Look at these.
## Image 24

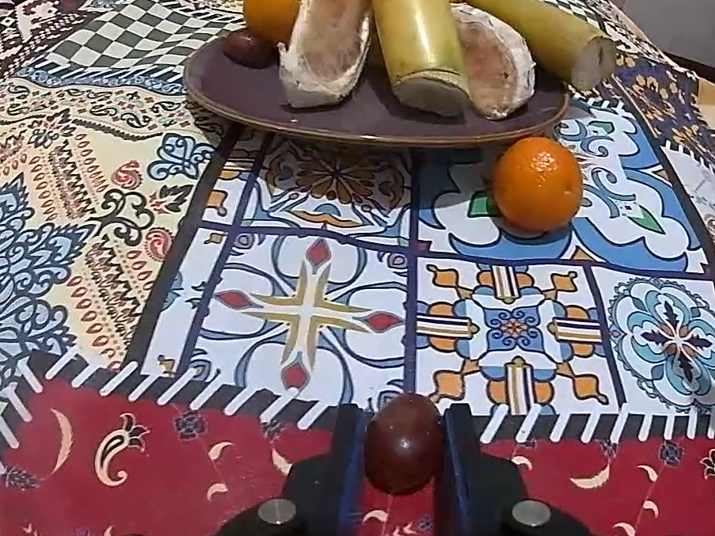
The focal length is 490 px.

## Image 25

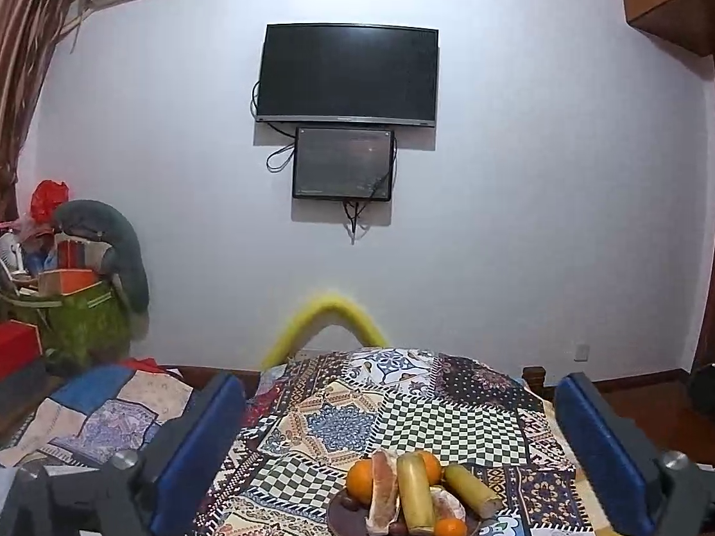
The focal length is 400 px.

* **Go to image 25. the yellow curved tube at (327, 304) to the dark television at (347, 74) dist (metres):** 0.956
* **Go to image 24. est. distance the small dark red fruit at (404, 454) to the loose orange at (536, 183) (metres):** 0.109
